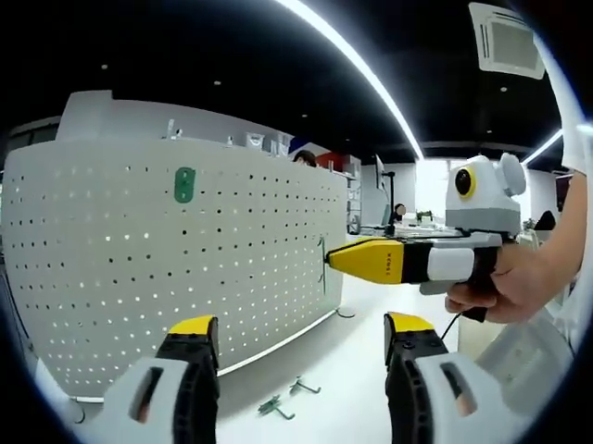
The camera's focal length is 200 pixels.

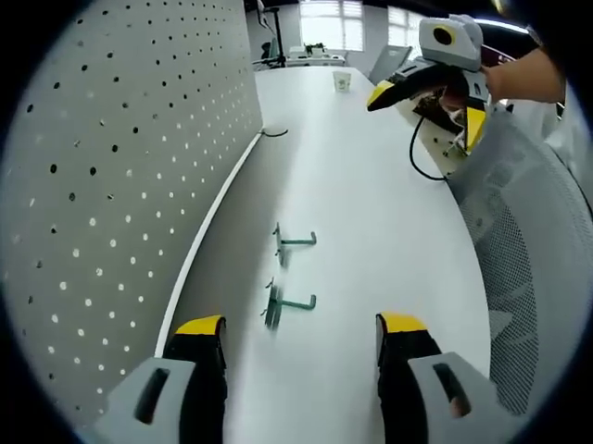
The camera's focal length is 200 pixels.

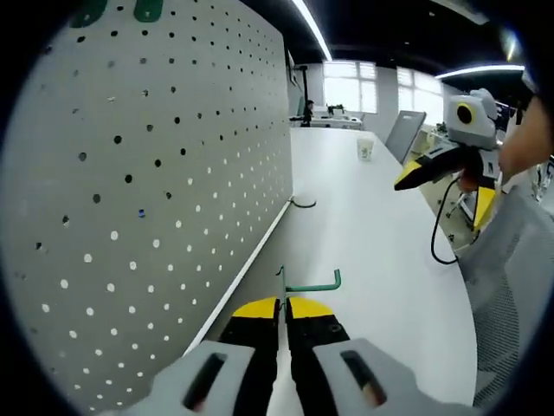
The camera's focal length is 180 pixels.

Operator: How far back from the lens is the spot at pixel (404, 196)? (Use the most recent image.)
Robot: Estimated at 0.404 m.
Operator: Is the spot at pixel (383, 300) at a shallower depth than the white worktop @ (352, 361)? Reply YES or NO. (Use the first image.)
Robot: NO
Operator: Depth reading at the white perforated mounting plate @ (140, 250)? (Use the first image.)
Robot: 0.172 m or so.
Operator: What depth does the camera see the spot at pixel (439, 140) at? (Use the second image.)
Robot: Looks like 1.870 m.
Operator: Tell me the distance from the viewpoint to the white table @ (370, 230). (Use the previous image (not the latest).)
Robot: Close to 0.214 m.
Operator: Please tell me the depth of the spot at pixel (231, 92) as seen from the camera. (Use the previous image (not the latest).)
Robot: Maybe 0.240 m.
